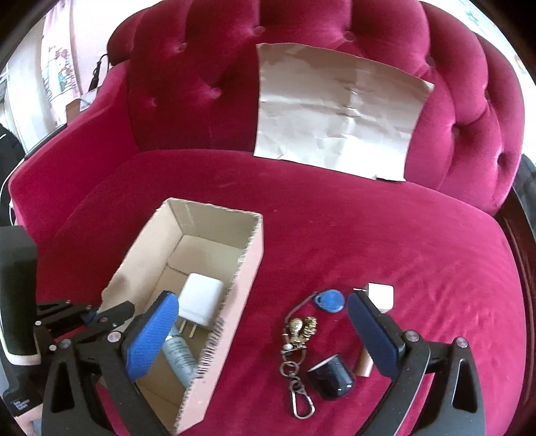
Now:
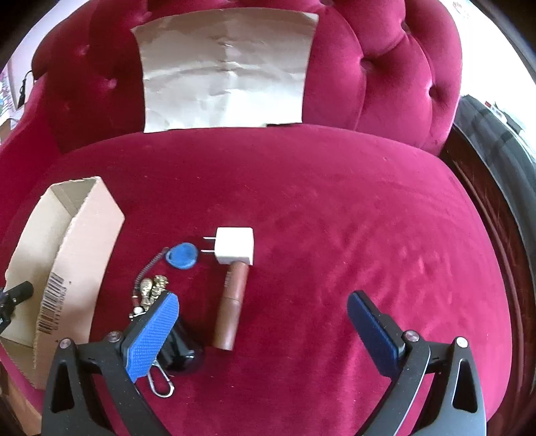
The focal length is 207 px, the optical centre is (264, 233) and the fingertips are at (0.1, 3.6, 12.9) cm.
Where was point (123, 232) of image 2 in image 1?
[262, 267]
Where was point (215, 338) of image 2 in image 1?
[358, 368]
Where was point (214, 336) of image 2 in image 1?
[358, 367]
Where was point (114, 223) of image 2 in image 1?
[257, 258]
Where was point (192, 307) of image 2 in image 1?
[338, 344]
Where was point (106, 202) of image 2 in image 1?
[259, 239]
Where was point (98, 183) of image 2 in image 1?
[259, 221]
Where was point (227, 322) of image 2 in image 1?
[369, 357]
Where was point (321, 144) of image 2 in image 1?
[422, 207]
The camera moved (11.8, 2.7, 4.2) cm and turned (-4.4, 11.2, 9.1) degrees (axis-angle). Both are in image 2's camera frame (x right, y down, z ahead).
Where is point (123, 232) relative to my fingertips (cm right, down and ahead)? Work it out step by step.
Same point in image 1: (262, 267)
Lens distortion: too large to triangulate
Estimated depth ≈ 19.9 cm
Right of the camera ≈ -16.3 cm
Down from the camera ≈ 0.0 cm
Offset = (right, down, depth) - fingertips = (-16.3, 0.0, 19.9) - (0.1, 3.6, 12.9) = (-16.4, -3.6, 7.0) cm
Would the fingertips close on that exact spot? no
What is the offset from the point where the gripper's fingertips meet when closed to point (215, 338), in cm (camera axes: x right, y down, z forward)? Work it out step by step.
Same point in image 1: (358, 368)
Lens distortion: too large to triangulate
Estimated depth ≈ 13.9 cm
Right of the camera ≈ -3.7 cm
Down from the camera ≈ 8.0 cm
Offset = (right, down, depth) - fingertips = (-3.7, 8.0, 13.9) - (0.1, 3.6, 12.9) = (-3.8, 4.4, 1.0) cm
Would the fingertips close on that exact spot? no
